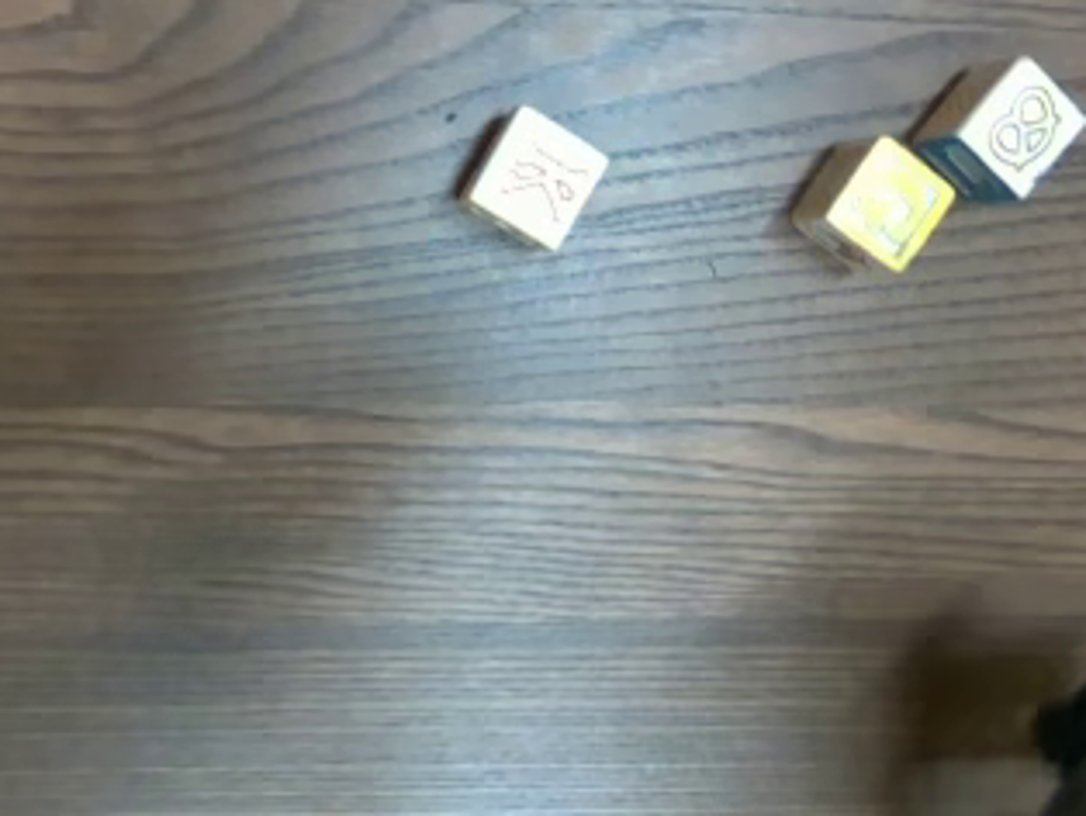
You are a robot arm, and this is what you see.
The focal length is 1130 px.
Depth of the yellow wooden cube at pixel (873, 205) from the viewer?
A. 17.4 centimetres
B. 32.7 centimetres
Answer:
B. 32.7 centimetres
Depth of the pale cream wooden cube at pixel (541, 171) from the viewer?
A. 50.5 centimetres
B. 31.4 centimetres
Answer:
B. 31.4 centimetres
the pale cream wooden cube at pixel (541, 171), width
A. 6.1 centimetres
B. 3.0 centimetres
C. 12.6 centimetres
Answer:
B. 3.0 centimetres
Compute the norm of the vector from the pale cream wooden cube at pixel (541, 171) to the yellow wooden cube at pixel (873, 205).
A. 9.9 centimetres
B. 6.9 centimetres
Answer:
A. 9.9 centimetres
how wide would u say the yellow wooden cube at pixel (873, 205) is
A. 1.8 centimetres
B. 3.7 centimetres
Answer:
B. 3.7 centimetres
